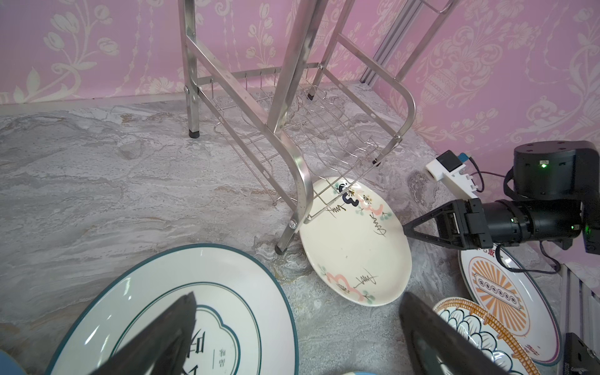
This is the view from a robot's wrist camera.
- end effector lateral offset to the dish rack seen at (301, 122): 0.5 inches to the right.
- the cream floral plate seen at (355, 244) sideways distance from gripper: 3.8 inches to the right.
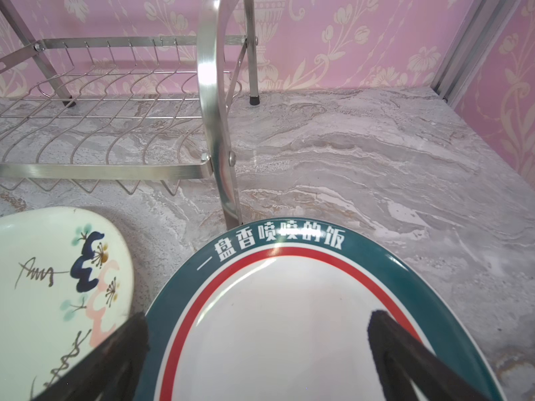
- end effector lateral offset to the navy-rimmed round plate seen at (258, 315): 0.1 inches to the right.
- the dish rack seen at (33, 126) sideways distance from gripper: 13.3 inches to the left.
